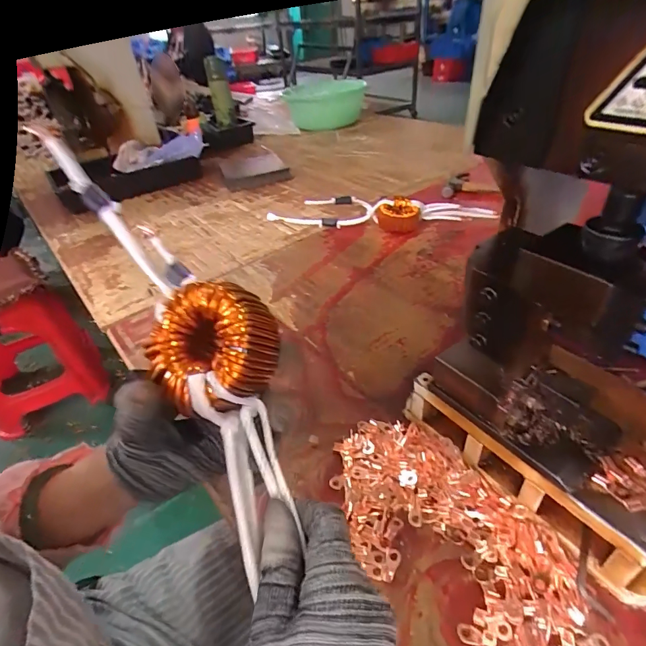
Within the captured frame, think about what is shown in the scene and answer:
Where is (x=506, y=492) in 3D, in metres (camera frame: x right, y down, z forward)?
(0.160, 0.148, 0.351)

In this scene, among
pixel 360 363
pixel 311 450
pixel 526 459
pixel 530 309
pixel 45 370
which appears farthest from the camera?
pixel 45 370

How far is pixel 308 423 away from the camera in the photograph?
43.7 cm

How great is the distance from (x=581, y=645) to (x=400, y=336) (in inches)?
13.30

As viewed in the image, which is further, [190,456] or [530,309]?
[190,456]

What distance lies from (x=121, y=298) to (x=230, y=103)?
1000mm

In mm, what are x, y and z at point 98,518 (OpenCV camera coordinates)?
(-170, 148, 305)

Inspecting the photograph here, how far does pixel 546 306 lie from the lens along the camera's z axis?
0.251 metres

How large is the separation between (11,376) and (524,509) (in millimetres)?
1786

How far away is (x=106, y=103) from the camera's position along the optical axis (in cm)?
111.4

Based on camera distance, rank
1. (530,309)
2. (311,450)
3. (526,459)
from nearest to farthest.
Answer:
(530,309) < (526,459) < (311,450)

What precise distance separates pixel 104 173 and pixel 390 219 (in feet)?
2.711

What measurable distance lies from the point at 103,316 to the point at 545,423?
0.602 metres

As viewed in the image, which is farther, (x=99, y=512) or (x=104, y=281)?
(x=104, y=281)

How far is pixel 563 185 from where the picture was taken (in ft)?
1.218

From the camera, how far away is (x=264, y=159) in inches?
43.35

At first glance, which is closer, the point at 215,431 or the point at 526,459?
the point at 215,431

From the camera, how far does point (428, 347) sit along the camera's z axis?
1.664ft

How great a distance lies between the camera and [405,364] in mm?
490

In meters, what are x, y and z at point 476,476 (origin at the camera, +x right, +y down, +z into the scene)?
(0.139, 0.139, 0.367)

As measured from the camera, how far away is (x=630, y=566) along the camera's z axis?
0.910 ft

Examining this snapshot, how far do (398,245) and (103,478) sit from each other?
1.863 ft

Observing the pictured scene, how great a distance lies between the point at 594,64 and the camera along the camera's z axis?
190mm
